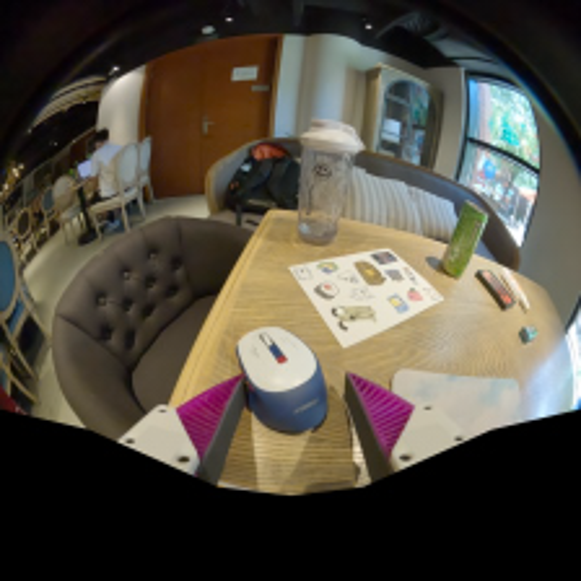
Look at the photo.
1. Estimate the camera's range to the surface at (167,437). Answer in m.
0.070
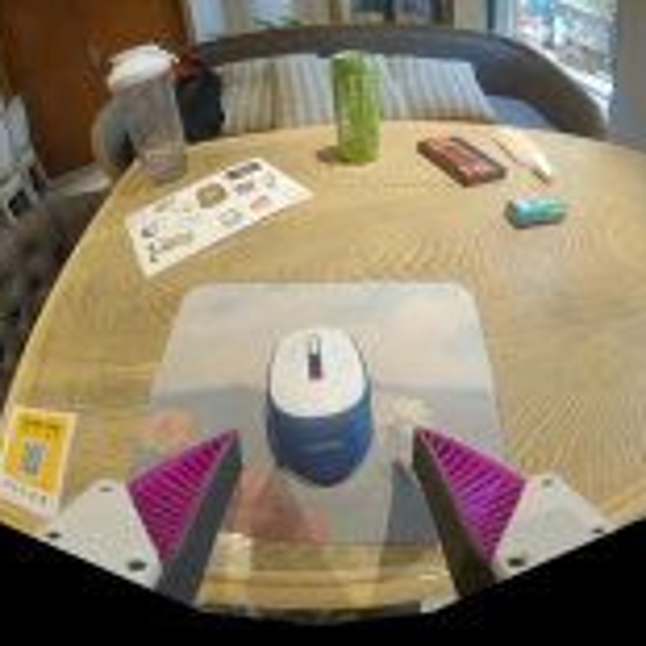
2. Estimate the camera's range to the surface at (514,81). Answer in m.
1.124
